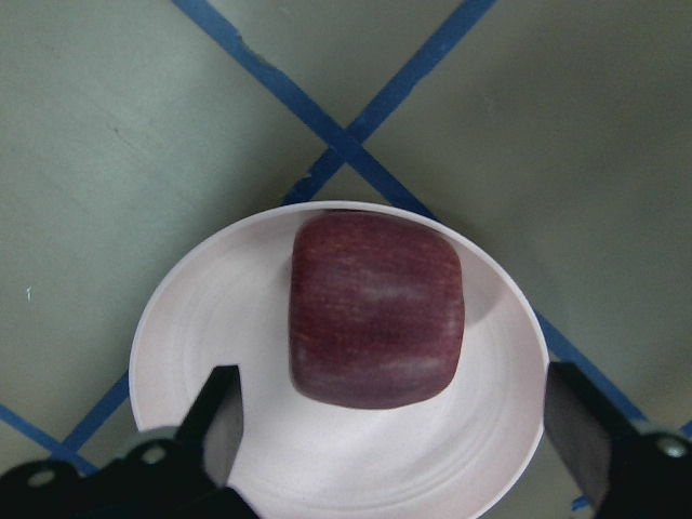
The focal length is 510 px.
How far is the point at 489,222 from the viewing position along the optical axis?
0.232 m

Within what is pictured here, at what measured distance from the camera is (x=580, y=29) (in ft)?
0.666

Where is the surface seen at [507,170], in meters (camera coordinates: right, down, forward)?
(0.067, -0.039, 0.224)

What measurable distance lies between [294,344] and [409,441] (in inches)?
5.12

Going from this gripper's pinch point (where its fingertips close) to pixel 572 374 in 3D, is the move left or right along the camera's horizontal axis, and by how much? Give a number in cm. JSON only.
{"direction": "right", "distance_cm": 4.6}

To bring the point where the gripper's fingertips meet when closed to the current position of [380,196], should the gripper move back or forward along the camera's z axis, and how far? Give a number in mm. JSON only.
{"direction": "forward", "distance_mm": 69}

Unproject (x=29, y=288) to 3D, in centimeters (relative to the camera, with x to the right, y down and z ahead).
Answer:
(-16.1, 1.5, 25.0)

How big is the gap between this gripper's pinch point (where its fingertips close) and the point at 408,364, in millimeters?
16

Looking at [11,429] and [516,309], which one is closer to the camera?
[516,309]

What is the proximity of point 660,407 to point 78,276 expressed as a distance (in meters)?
0.304

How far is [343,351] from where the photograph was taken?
16.9 cm

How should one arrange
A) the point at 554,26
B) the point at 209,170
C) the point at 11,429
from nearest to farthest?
the point at 554,26
the point at 209,170
the point at 11,429

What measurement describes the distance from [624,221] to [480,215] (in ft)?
0.215

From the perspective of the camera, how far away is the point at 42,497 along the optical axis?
8.7cm

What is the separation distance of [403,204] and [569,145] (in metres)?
0.076

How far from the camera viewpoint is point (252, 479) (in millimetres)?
274

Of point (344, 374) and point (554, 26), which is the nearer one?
point (344, 374)

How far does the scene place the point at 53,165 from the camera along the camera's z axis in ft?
0.748

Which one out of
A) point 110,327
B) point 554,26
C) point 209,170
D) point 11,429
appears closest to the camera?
point 554,26

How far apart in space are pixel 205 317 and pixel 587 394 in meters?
0.176

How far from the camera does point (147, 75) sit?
21.4 cm

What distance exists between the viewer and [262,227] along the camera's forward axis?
0.214 metres

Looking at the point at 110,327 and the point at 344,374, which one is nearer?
the point at 344,374

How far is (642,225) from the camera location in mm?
230

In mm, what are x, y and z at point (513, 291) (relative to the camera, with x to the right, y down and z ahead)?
(69, 15, 222)

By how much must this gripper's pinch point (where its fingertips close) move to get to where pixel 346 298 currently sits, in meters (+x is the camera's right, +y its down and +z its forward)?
(-0.014, -0.025, 0.008)

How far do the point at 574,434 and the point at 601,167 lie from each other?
0.140 meters
